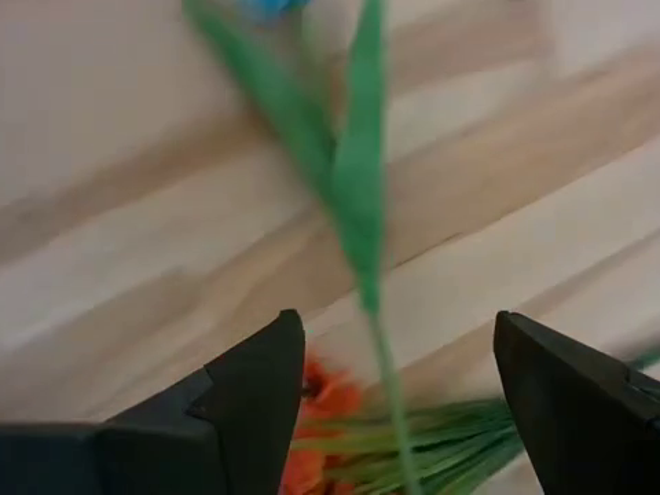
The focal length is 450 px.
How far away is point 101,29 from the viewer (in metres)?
0.145

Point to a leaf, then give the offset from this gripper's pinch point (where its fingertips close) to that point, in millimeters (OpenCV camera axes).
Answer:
(360, 179), offset (-6, -46, 63)

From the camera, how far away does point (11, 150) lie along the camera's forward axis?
15.1cm

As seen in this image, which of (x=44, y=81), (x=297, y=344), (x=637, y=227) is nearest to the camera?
(x=297, y=344)

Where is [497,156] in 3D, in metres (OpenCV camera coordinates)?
(0.068, -0.037, 0.177)

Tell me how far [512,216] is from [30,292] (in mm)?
188

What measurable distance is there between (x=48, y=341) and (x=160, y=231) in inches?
2.33

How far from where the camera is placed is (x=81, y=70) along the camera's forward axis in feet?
0.483

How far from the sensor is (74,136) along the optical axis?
15.2cm

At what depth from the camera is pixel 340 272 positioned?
18.1 cm

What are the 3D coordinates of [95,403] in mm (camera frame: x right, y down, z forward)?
(-92, 62, 181)

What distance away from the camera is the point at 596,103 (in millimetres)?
177

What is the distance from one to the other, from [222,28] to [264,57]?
0.052 feet

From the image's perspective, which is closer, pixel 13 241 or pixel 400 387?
pixel 13 241

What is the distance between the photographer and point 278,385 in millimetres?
83

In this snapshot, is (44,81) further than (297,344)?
Yes

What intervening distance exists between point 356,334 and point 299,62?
11.0 cm

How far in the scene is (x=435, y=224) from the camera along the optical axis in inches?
7.15
